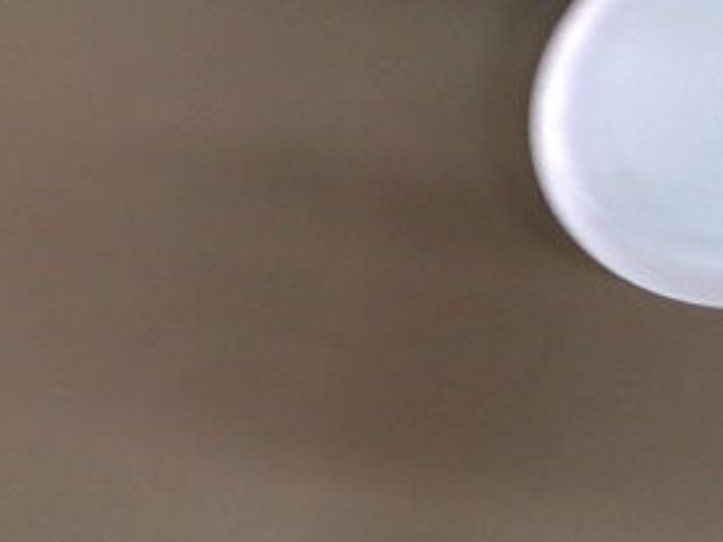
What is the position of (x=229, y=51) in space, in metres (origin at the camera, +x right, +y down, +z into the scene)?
(-0.065, -0.107, 0.487)

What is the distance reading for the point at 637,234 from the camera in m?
0.504

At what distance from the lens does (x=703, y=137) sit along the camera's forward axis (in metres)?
0.484

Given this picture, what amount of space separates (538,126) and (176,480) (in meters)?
0.297

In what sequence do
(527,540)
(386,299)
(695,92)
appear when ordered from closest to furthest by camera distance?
(695,92)
(386,299)
(527,540)

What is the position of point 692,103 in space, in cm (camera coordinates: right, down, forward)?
(14.5, -7.5, 47.8)

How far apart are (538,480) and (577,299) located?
0.363 ft

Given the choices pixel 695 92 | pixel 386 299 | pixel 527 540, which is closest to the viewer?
pixel 695 92

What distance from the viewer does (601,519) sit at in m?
0.580

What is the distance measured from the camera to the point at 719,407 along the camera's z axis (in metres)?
0.544

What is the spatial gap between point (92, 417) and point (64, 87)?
20.0cm

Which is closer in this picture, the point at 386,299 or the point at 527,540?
the point at 386,299

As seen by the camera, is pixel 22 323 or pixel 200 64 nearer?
pixel 200 64

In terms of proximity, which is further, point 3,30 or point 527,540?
point 527,540

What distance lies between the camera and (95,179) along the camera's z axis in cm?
52.1

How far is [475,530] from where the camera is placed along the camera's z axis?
59.2 centimetres

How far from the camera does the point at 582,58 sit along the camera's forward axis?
1.540ft

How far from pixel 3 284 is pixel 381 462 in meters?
0.235

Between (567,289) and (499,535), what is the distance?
0.157 meters

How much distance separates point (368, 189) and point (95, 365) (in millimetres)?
192

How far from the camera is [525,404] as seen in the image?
21.82 inches

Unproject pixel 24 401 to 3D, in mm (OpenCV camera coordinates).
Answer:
(-202, 79, 587)

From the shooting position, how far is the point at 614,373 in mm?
542
